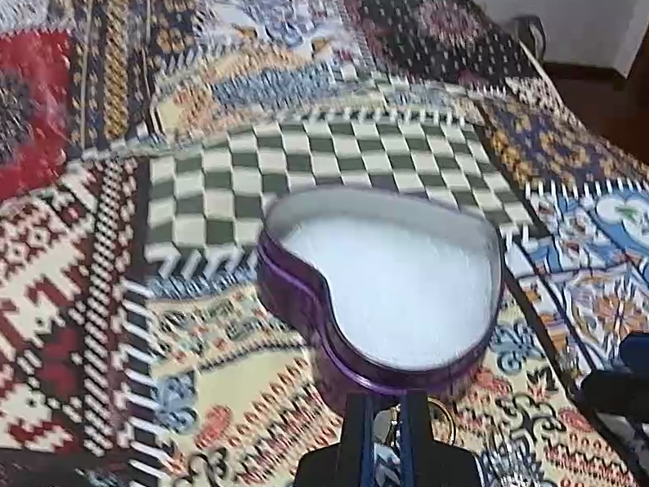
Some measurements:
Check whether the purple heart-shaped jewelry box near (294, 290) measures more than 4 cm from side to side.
yes
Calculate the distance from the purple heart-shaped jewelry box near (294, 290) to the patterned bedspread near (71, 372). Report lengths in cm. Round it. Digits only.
10
